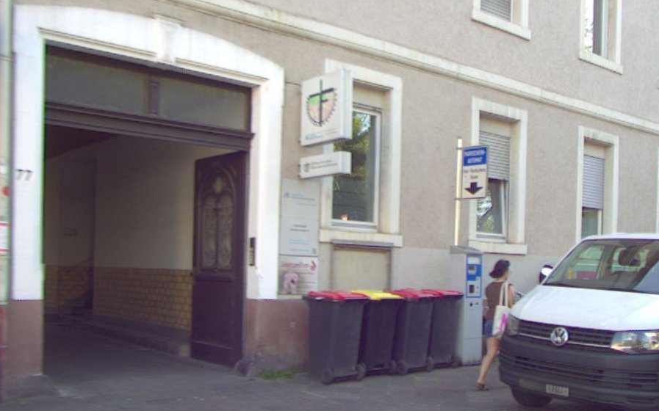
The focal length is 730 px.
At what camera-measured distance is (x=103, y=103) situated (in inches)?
320

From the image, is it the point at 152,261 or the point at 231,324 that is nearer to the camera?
the point at 231,324

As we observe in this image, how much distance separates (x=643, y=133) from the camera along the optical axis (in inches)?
576

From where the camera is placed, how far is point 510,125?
40.3ft

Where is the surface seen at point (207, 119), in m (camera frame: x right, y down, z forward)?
(-1.47, -0.98, 8.93)

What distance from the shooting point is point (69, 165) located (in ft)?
51.1

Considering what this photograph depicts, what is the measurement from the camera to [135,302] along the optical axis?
12.2m

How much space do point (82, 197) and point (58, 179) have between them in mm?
606

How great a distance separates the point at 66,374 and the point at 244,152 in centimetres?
333

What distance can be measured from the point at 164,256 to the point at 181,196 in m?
1.01

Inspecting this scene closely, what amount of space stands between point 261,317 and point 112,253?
205 inches

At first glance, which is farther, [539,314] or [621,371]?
[539,314]

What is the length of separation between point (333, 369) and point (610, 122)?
8290mm

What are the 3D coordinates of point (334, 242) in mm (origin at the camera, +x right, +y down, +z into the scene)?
(64, 474, 9628)

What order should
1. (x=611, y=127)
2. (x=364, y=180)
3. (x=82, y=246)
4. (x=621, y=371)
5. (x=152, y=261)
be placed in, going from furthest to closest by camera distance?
(x=82, y=246) > (x=611, y=127) > (x=152, y=261) > (x=364, y=180) > (x=621, y=371)

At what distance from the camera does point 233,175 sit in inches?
374

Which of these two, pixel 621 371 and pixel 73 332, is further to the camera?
pixel 73 332

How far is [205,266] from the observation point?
9947 mm

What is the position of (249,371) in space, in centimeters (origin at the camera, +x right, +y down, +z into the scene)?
(-97, 193, 869)

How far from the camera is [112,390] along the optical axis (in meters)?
7.40

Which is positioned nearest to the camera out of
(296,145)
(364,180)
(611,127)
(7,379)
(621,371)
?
(621,371)

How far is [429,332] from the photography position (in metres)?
9.64

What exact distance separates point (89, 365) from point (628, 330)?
611 centimetres
